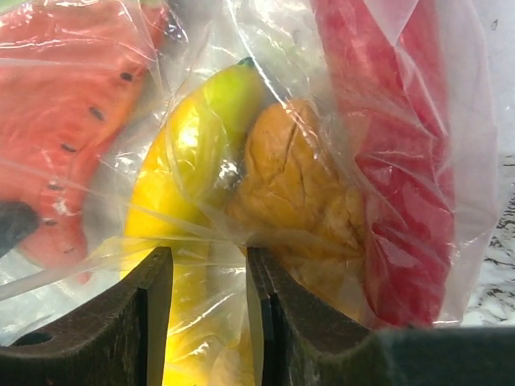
Measured along the approach axis, the fingertips are short of the watermelon slice at (x=28, y=116) by 4.6 centimeters.
In this image, the watermelon slice at (x=28, y=116) sits on the gripper's left.
The forward offset of the yellow plastic banana at (x=182, y=185) from the gripper's fingertips along the gripper's axis is 1.1 centimeters.
Measured sideways from the fingers, the position of the yellow plastic banana at (x=182, y=185) is 0.8 centimeters left.
